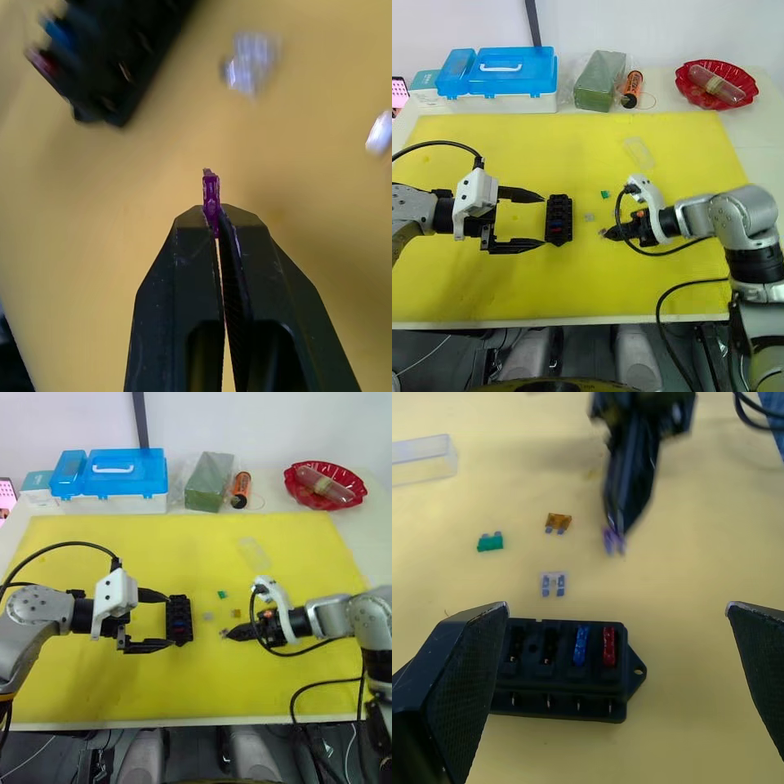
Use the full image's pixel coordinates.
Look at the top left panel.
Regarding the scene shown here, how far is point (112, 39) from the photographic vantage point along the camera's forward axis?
12.5 cm

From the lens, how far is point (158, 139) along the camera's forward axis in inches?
5.42

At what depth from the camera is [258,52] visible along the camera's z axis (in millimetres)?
115

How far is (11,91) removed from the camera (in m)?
0.21

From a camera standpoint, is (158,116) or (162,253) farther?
(158,116)

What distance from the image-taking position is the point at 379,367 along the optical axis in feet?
0.28

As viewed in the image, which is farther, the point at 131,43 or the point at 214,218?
the point at 131,43

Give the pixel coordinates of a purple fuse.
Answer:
[210, 193]

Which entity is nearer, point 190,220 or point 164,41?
point 190,220

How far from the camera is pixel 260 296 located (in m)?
0.06

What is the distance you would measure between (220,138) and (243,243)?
0.182 feet

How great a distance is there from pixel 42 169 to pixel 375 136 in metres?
0.15

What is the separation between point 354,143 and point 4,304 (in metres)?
0.19

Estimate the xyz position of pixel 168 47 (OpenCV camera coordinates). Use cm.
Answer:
(-1.1, -5.9, 13.7)

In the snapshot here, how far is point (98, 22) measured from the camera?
0.395ft

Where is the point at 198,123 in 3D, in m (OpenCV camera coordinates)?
(0.001, -0.027, 0.127)

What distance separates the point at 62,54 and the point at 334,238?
0.369ft

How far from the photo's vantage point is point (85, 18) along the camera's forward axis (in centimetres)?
12.1
